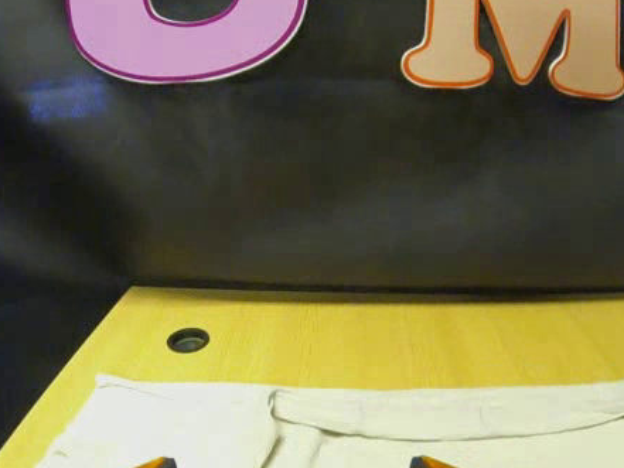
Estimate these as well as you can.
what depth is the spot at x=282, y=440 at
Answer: Approximately 27.8cm.
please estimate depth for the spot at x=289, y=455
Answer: Approximately 26.3cm.
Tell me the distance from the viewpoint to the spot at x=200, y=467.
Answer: Approximately 24.7cm.
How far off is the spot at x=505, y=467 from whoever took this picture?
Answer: Approximately 24.5cm.
